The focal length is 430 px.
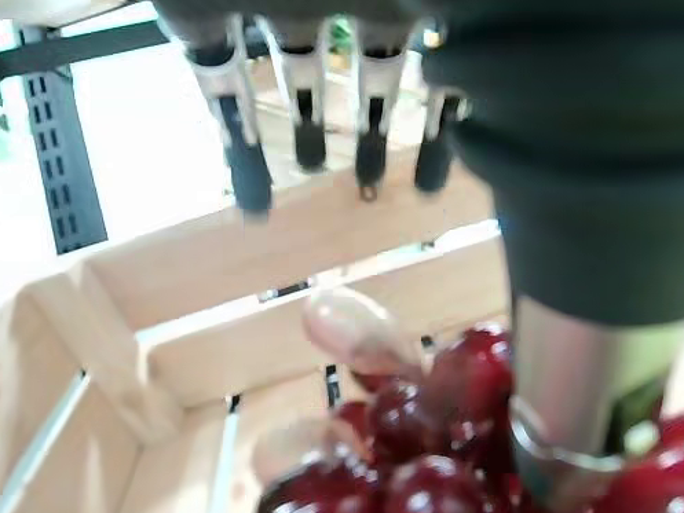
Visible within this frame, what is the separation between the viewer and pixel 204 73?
12.4cm

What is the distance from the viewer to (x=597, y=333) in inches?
2.60

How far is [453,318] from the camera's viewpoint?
0.305m

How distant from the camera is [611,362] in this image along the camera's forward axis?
0.068 metres

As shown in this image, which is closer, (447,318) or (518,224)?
(518,224)

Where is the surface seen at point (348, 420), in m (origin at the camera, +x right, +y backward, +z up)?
(0.002, -0.131, -0.051)

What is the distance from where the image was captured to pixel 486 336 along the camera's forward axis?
0.119m

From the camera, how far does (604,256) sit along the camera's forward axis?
58 millimetres

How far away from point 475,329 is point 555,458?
4.7cm

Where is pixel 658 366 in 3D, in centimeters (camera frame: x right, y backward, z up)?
(5.3, -6.8, -1.8)

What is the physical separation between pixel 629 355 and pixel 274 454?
91mm

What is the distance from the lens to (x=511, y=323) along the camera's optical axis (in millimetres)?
81

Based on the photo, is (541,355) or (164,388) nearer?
(541,355)

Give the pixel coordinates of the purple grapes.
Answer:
(438, 499)

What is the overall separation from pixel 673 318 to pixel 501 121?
4.0cm

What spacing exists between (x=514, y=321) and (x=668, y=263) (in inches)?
1.08

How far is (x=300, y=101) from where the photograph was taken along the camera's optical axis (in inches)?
6.31

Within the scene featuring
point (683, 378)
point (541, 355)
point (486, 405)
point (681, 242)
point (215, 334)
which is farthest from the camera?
point (215, 334)
